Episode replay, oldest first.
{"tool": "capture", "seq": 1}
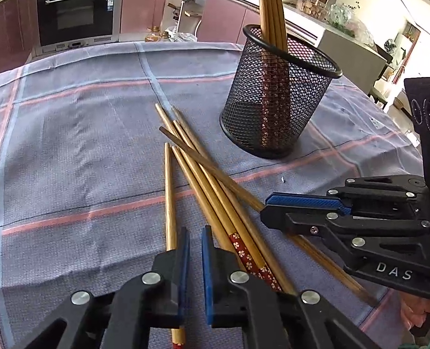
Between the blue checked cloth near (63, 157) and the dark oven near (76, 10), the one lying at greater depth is the dark oven.
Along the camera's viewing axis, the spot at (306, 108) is 0.170 m out.
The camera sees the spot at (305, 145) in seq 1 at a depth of 0.231 m.
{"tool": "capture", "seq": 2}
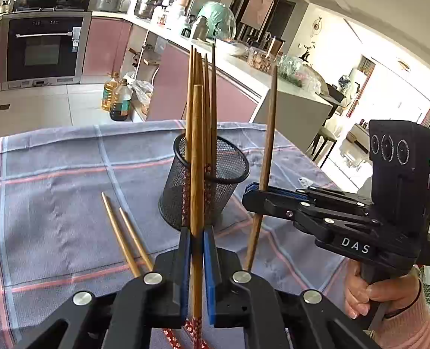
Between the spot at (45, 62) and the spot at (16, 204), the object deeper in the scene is the spot at (45, 62).
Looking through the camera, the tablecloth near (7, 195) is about 0.193 m away.
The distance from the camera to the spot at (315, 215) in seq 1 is 0.130 m.
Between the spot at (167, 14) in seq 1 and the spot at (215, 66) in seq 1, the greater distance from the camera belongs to the spot at (167, 14) in seq 1.
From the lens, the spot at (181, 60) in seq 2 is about 1.102 m away.
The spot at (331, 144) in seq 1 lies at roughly 0.247 m from the camera.
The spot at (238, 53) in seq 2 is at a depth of 1.045 m.
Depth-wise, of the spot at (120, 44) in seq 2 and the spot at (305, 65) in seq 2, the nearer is the spot at (305, 65) in seq 2.
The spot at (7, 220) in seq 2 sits 0.172 m from the camera.
